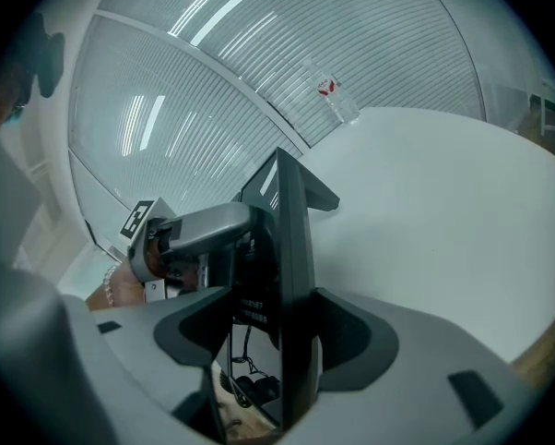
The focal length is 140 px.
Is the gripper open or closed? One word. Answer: Closed
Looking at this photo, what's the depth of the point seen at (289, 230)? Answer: About 10.0 centimeters.
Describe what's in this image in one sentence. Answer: A wrist-camera view shows gripper jaws around a dark, flat-edged object beside a white round-edged table with a clear bottle on it, with window blinds behind.
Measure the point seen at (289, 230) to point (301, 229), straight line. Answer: About 1.0 centimeters.
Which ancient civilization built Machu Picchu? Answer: The Inca built Machu Picchu in the 15th century.
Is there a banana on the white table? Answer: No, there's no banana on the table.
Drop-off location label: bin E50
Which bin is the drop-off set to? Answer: Bin E50
